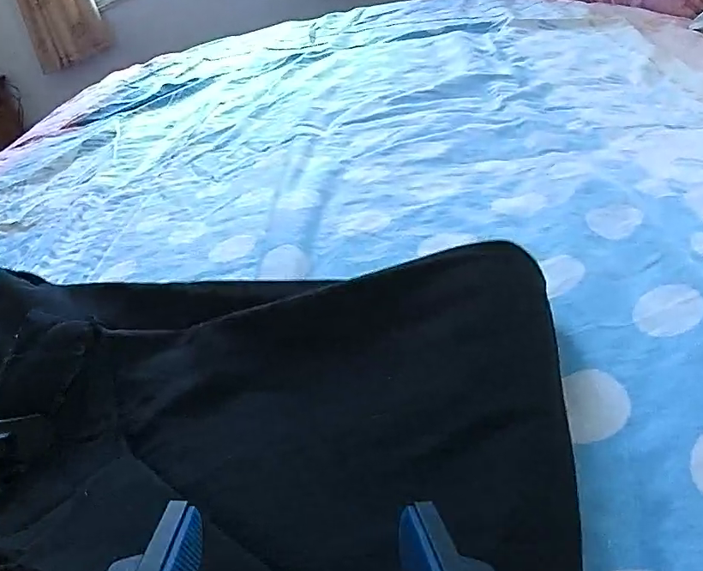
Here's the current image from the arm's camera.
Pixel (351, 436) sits 6.4 in from the camera.
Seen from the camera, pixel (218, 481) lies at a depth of 6.4 in.
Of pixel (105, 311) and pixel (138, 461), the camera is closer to pixel (138, 461).
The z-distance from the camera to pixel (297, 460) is 6.4 in.
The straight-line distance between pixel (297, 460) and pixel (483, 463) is 2.4 in.
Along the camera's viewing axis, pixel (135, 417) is 7.8 in out.
